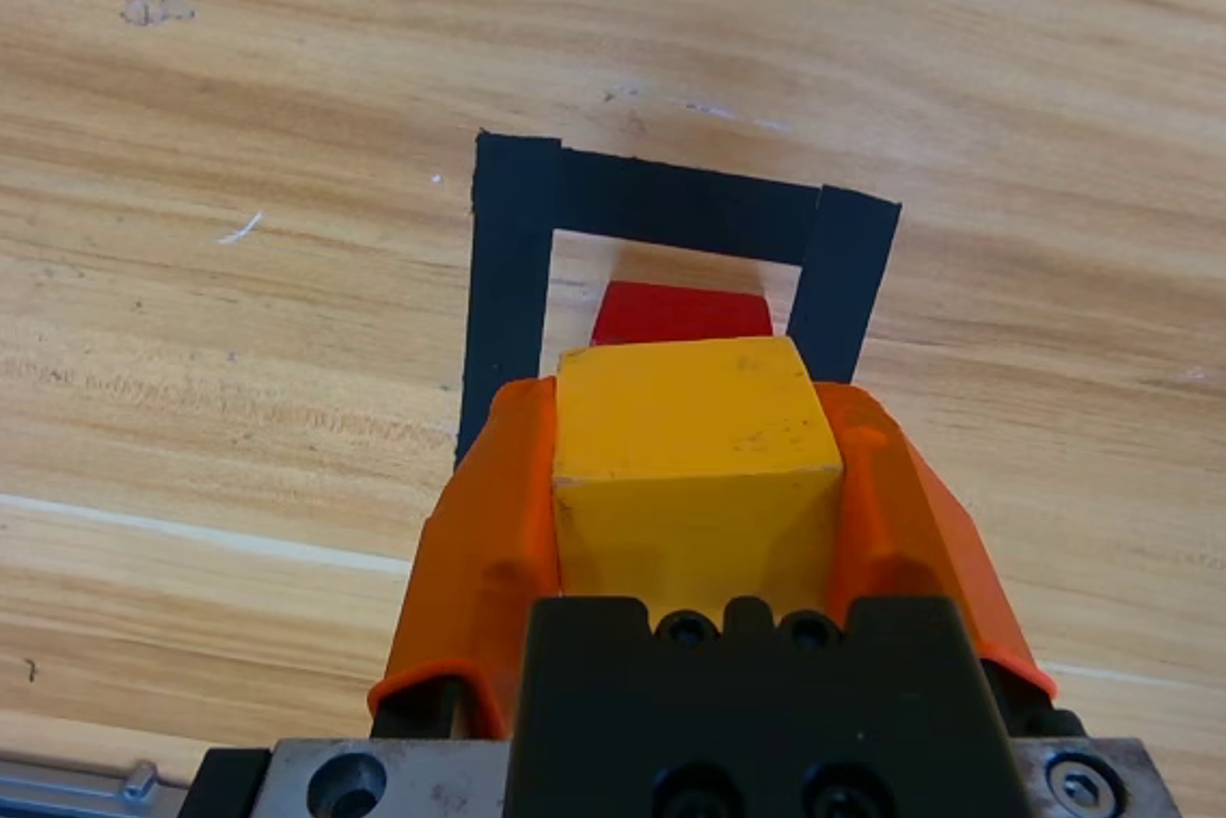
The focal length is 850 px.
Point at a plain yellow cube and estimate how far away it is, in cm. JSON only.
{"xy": [698, 454], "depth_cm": 11.5}
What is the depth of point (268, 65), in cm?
19.7
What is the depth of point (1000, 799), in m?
0.064
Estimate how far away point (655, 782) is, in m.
0.064
